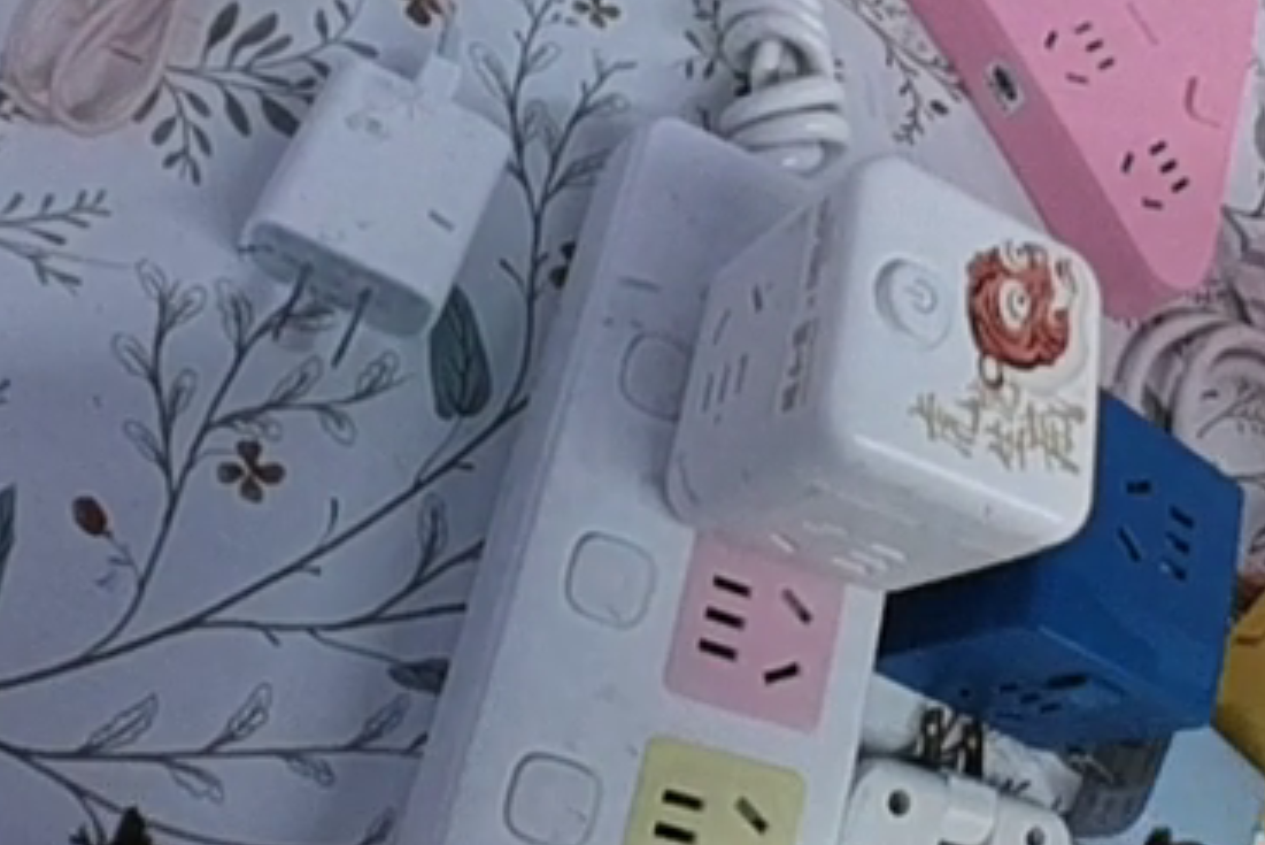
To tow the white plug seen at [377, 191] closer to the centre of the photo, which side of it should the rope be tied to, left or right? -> right
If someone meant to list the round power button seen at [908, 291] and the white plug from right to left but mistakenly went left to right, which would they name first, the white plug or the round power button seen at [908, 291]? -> the white plug
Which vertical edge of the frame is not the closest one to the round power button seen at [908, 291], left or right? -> left
